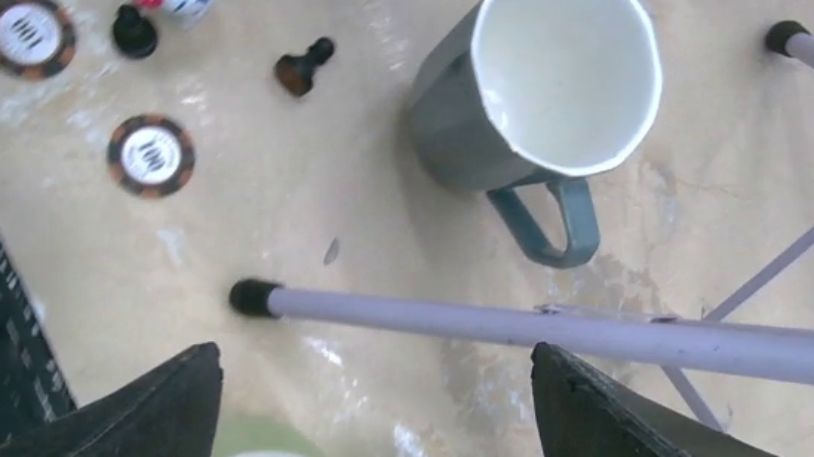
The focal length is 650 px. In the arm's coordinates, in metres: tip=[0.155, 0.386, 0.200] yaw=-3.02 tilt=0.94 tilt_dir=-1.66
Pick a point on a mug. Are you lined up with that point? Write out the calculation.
Mug: pixel (537, 85)
Spot straight below the gripper: (274, 366)
Gap right in the image ≈ 0.105 m
Gap up in the image ≈ 0.128 m
Image right, in the arm's axes = (cos(yaw), sin(yaw)) = (cos(-3.02), sin(-3.02)) = (-0.993, -0.121)
Image up, in the arm's axes = (-sin(yaw), cos(yaw)) = (0.121, -0.993)
Move = gap right × image right + gap up × image up = 0.105 × (-0.993, -0.121) + 0.128 × (0.121, -0.993) = (-0.089, -0.140) m
Target = tip + move = (0.155, 0.386) + (-0.089, -0.140) = (0.066, 0.246) m
Distance to move = √((-0.089)² + (-0.140)²) = 0.166 m
Lined up (within 0.02 m)? 0.166 ≥ 0.02, so no
